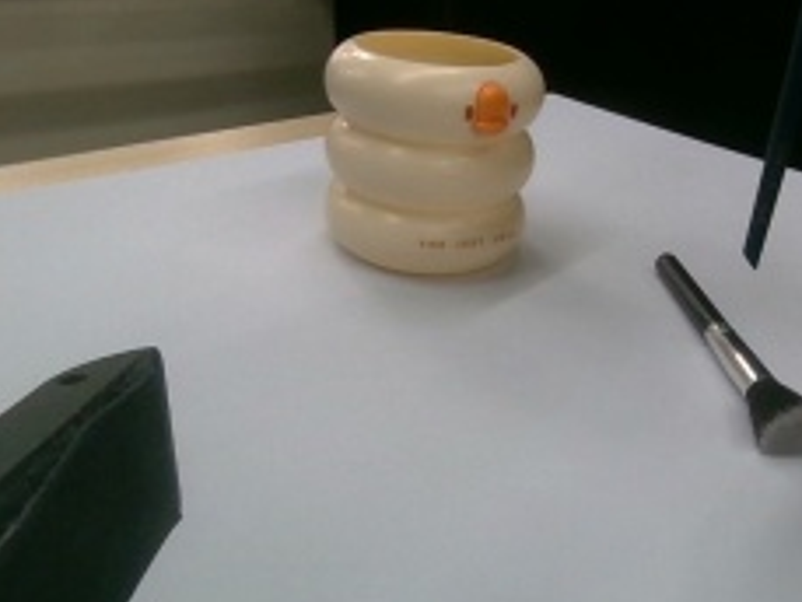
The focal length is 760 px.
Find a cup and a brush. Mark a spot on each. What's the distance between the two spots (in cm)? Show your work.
Cup: pixel (436, 92), depth ~ 31.6 cm
Brush: pixel (793, 425), depth ~ 26.8 cm
Gap in the image plane ~ 18.4 cm
Depth gap = 31.6 - 26.8 = 4.8 cm
Distance = sqrt(gap in the image plane**2 + depth gap**2) = sqrt(18.4**2 + 4.8**2) = 19.0 cm
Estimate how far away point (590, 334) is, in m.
0.334
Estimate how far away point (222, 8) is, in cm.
162.0
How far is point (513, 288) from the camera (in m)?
0.364
